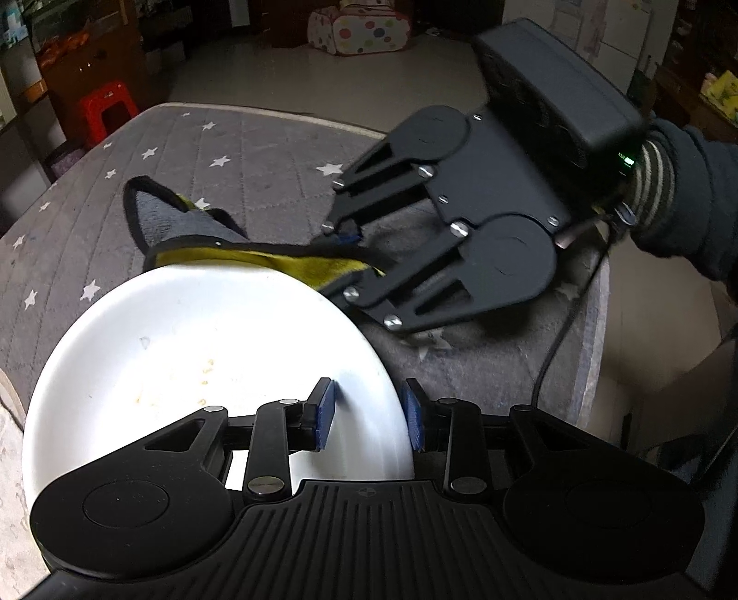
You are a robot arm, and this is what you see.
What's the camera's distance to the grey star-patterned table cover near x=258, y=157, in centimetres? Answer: 32.8 cm.
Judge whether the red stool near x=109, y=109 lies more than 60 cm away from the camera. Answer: Yes.
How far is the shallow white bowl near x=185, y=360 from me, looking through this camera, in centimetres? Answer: 18.5 cm.
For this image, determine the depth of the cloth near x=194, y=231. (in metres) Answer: 0.181 m.
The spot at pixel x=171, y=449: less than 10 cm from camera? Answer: Yes.
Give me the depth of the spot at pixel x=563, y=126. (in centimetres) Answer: 9.4 cm.
